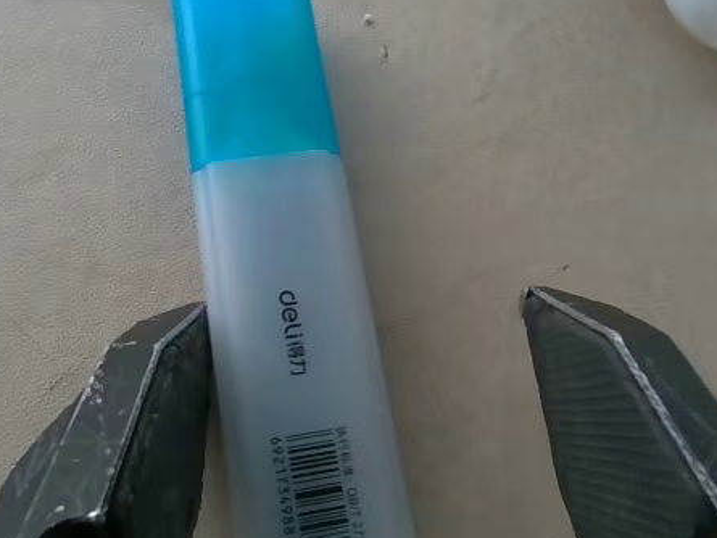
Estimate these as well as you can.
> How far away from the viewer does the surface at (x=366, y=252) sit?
That's 115 mm.
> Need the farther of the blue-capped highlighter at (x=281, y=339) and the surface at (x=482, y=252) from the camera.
I'd go with the surface at (x=482, y=252).
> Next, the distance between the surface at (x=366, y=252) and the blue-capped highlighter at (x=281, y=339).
Approximately 30 mm.
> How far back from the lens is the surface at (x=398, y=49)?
Around 130 mm.
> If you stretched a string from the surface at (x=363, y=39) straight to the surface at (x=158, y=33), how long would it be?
I'd say 40 mm.
